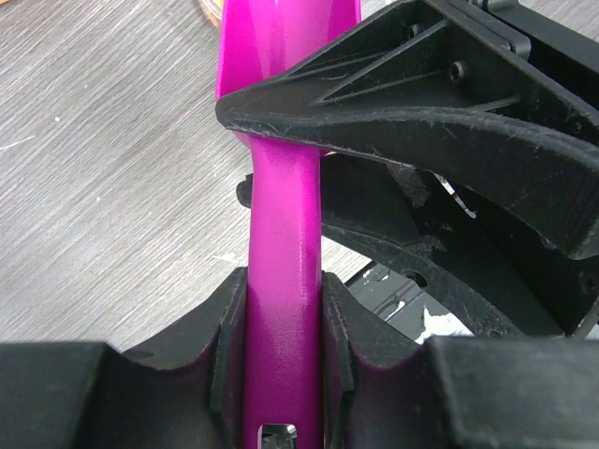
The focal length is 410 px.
Input: For the log: distance between the surface at (274,27) and the surface at (206,163)? A rough figure will do. Say it as you would aloud.
Output: two hundred thirty millimetres
Input: what is distance of the surface at (43,168) to the camera
A rough figure will do. Say it as you would aloud.
Output: three hundred thirty-eight millimetres
Input: Is the surface at (355,288) more distant from the camera than 900 millimetres?
Output: no
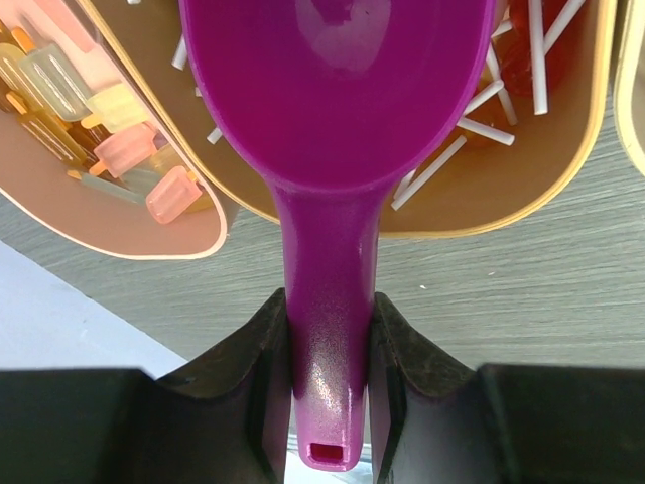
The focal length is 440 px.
Input: For the log: distance between the surface at (302,53) and the surface at (572,220)? A rough figure will do. Say it as you would aloud.
Output: one hundred twenty-two millimetres
Input: what is distance of the surface at (282,306) to the camera
A rough figure will do. Say it as you would aloud.
Output: one hundred twenty-one millimetres
Input: Is the surface at (411,306) more distant from the camera than 340 millimetres?
Output: no
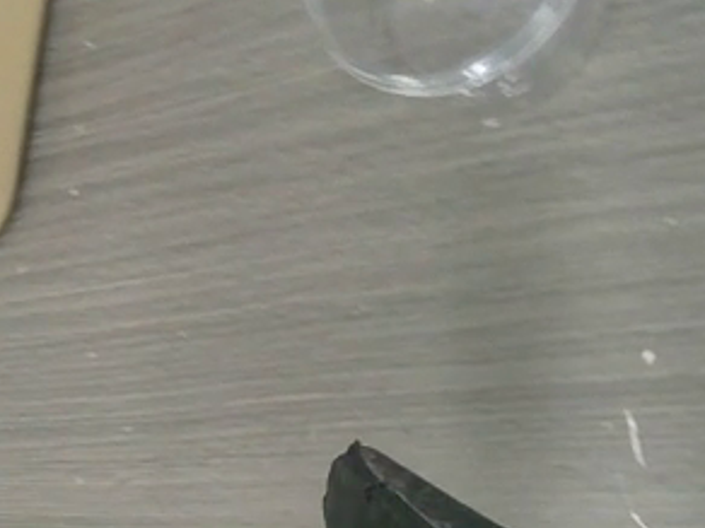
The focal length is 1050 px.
Input: For the log: distance between the surface at (435,126) and the surface at (595,338)? A rough figure will do. Say it as you would aloud.
Output: eighty-nine millimetres
Input: what is distance of the surface at (59,384) to the camera
A rough figure will do. Say it as you would aloud.
Output: four hundred twenty-eight millimetres
Input: Is the surface at (22,235) more distant from the camera than 700 millimetres?
Output: no
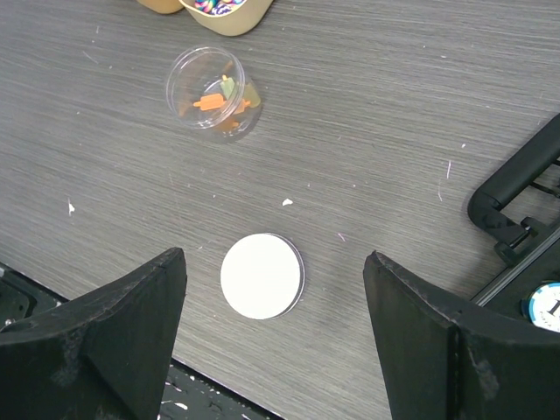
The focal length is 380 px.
Input: For the log: distance between the surface at (94,153) and the surface at (457,368)? A rough figure will do. Say it as you would aloud.
Output: four hundred ninety-one millimetres
Input: what is distance of the surface at (290,202) to the camera
A rough figure will do. Say it as you would aloud.
Output: three hundred eighty millimetres
Input: Is the surface at (46,57) more distant from the camera than 220 millimetres?
Output: yes
